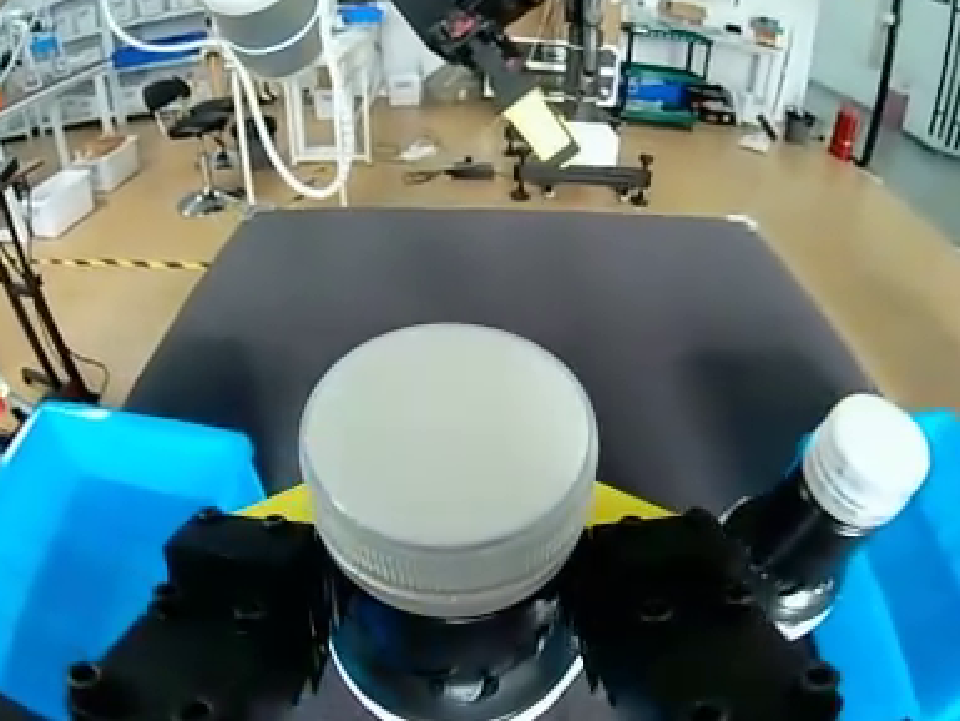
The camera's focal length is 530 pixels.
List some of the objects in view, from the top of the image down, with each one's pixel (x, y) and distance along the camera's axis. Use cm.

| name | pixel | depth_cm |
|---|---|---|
| white box | [405, 88] | 364.7 |
| red fire extinguisher | [846, 120] | 324.7 |
| black office chair | [205, 123] | 210.1 |
| white box | [110, 170] | 234.1 |
| white box | [61, 200] | 196.8 |

